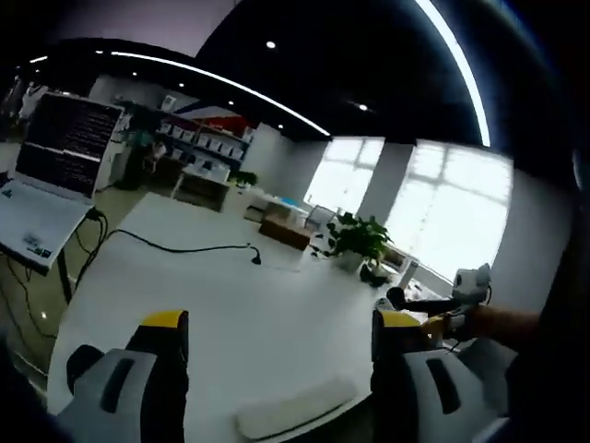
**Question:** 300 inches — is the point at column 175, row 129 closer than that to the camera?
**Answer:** Yes

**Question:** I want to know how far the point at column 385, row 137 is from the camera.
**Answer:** 313.1 centimetres

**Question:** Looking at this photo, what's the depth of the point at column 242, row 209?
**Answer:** 320.3 centimetres

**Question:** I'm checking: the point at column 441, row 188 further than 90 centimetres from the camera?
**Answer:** Yes

